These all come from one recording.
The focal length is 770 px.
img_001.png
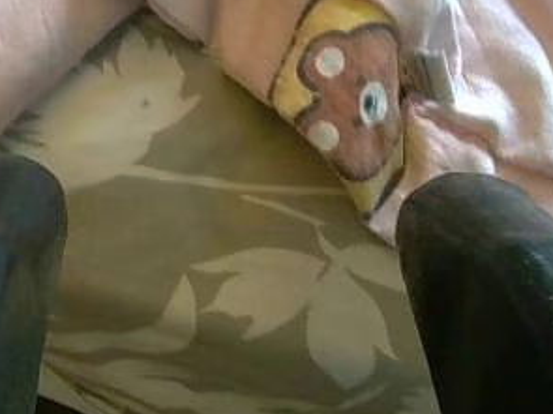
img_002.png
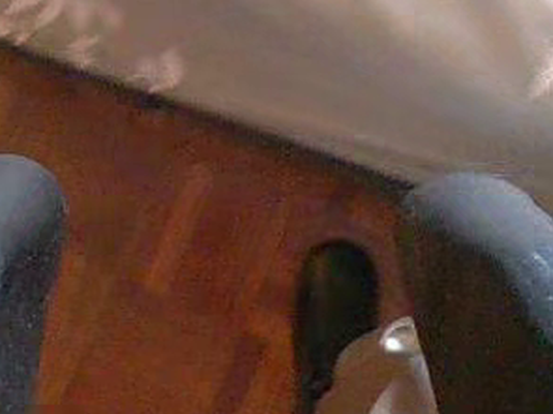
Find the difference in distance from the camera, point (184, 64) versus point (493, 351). 29.2 centimetres
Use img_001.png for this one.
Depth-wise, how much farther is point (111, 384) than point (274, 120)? 8.0 centimetres
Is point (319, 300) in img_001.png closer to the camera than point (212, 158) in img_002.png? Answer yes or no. yes
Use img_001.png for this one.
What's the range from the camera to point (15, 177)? 9.2 centimetres
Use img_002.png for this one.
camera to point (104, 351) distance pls 72.6 centimetres
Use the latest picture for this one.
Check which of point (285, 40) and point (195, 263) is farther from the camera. point (195, 263)
